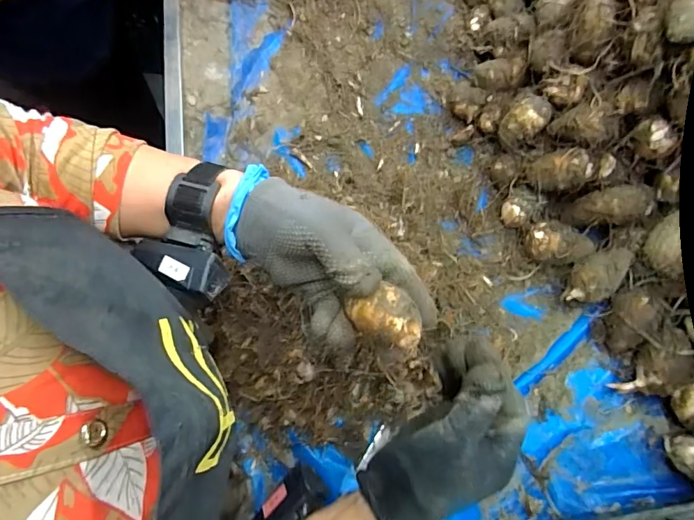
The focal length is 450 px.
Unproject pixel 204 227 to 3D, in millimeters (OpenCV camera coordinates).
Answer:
(-104, -24, 329)

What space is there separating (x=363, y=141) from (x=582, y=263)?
0.277 metres

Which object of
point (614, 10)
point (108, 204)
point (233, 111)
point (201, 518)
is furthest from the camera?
point (233, 111)

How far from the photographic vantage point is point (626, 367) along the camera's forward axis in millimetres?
464

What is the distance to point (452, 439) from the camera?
275 mm

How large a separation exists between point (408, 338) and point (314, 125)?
33.9cm

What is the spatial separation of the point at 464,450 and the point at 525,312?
0.807ft

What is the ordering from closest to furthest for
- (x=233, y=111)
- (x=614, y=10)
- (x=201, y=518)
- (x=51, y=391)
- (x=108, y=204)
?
(x=51, y=391) < (x=201, y=518) < (x=108, y=204) < (x=614, y=10) < (x=233, y=111)

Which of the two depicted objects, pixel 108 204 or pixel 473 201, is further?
pixel 473 201

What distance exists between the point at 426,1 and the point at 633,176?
362 millimetres

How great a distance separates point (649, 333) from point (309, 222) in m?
0.370

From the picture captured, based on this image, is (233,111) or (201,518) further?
(233,111)

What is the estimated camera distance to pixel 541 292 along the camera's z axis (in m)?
0.487

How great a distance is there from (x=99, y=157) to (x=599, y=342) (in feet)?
1.626

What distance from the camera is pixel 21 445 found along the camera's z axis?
186 mm

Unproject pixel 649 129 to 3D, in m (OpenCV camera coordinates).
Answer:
(0.286, -0.123, 0.424)

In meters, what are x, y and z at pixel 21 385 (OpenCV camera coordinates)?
(-0.139, 0.054, 0.192)

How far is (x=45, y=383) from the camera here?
0.201 meters

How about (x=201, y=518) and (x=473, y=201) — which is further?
(x=473, y=201)

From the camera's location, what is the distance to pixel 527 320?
476 millimetres

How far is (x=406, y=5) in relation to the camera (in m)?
0.609

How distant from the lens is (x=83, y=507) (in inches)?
7.94

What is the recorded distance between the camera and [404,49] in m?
0.582
